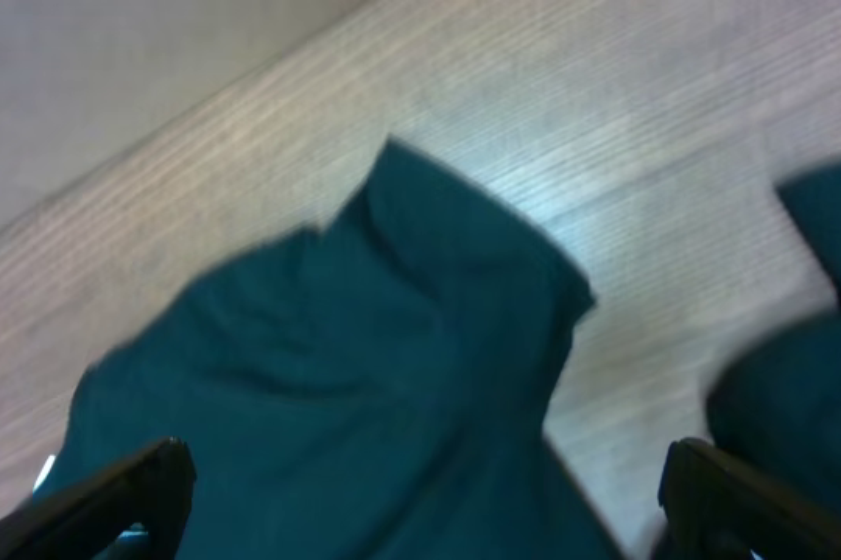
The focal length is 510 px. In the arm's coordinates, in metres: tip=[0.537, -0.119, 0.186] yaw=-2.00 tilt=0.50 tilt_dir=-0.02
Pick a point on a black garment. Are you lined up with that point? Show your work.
Black garment: pixel (346, 364)
Going straight down, the gripper lands at: (502, 352)
Error right in the picture ≈ -0.091 m
Error up in the picture ≈ -0.011 m
Picture right, in the arm's axes = (cos(yaw), sin(yaw)) = (cos(-2.00), sin(-2.00)) = (-0.416, -0.909)
Picture up, in the arm's axes = (-sin(yaw), cos(yaw)) = (0.909, -0.416)
Move = error right * picture right + error up * picture up = -0.091 * (-0.416, -0.909) + (-0.011) * (0.909, -0.416) = (0.028, 0.087) m
Target = tip + move = (0.537, -0.119) + (0.028, 0.087) = (0.565, -0.032) m
Length of the move = sqrt(0.028^2 + 0.087^2) = 0.091 m
Lined up (within 0.02 m)? 0.091 >= 0.02, so no
